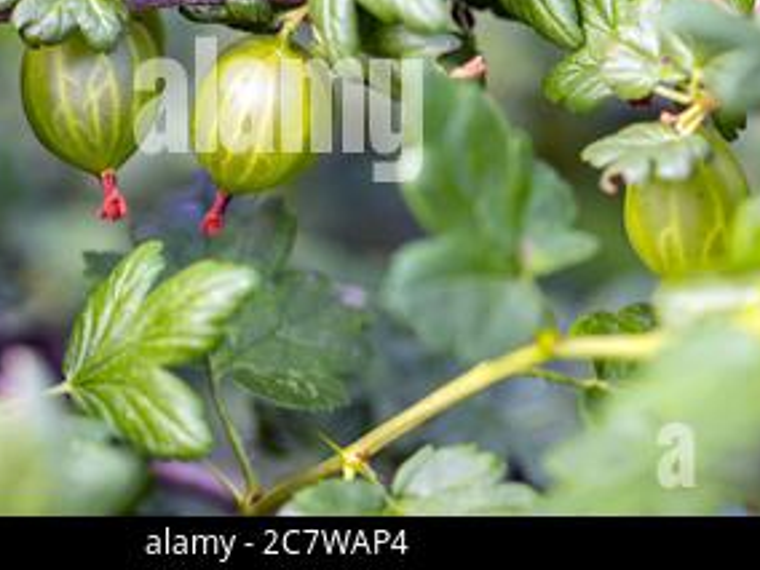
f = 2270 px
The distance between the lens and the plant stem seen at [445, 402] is 26.8 cm.
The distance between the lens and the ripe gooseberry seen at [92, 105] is 29.7 cm.
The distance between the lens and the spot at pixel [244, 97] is 29.0 cm.
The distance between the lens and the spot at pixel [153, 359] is 27.3 cm.
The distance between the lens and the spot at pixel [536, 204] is 24.5 cm.
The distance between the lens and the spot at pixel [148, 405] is 27.2 cm.
